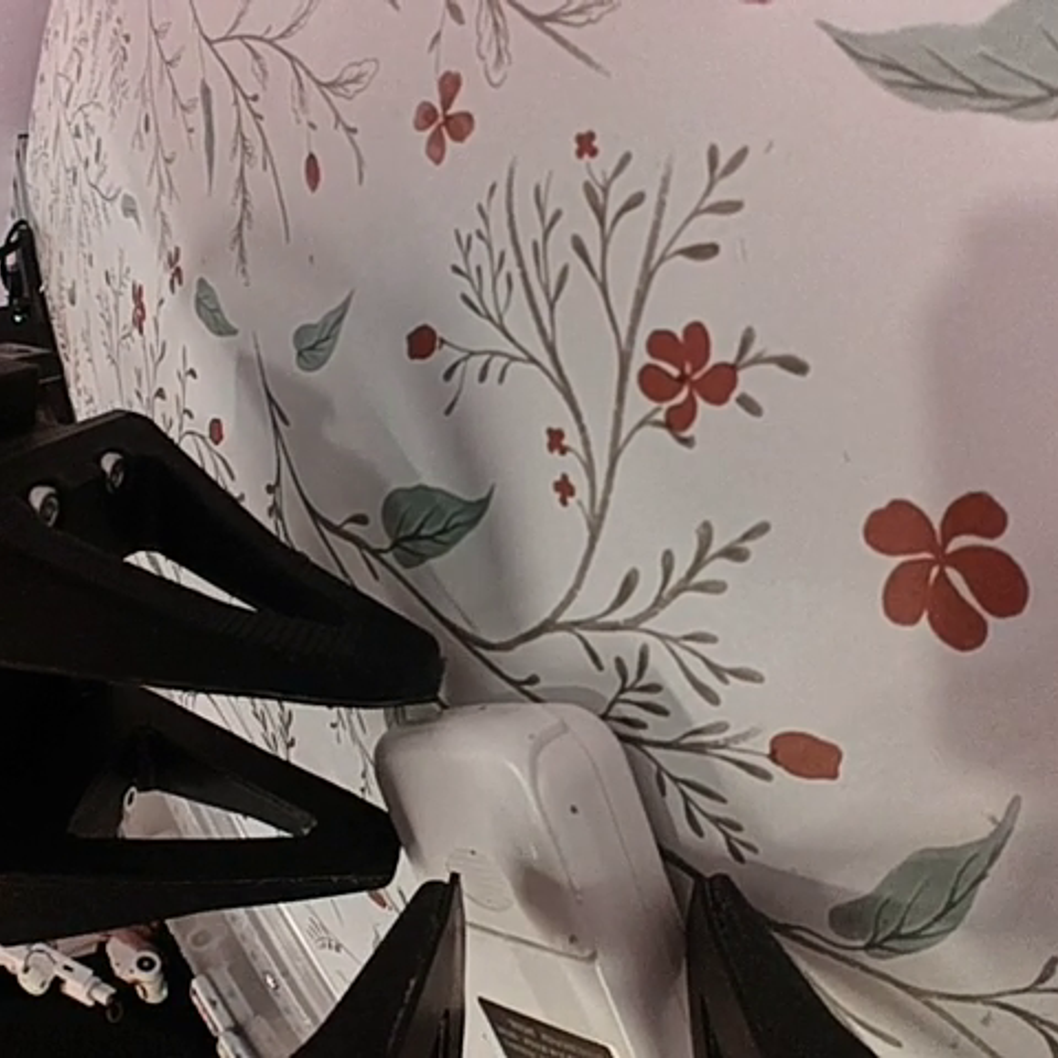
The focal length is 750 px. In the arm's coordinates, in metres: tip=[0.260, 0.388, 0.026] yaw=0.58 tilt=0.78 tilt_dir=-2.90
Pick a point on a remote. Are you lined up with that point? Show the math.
Remote: at (538, 838)
Going straight down, the gripper lands at: (573, 912)
Offset right in the picture ≈ -0.005 m
Offset up in the picture ≈ 0.011 m
Picture right, in the arm's axes = (cos(yaw), sin(yaw)) = (cos(0.58), sin(0.58)) = (0.836, 0.548)
Picture up, in the arm's axes = (-sin(yaw), cos(yaw)) = (-0.548, 0.836)
Move = offset right * picture right + offset up * picture up = -0.005 * (0.836, 0.548) + 0.011 * (-0.548, 0.836) = (-0.010, 0.006) m
New position = tip + move = (0.260, 0.388) + (-0.010, 0.006) = (0.250, 0.394) m
Length of the move = sqrt((-0.010)^2 + 0.006^2) = 0.012 m
Lined up (within 0.02 m)? 0.012 < 0.02, so yes
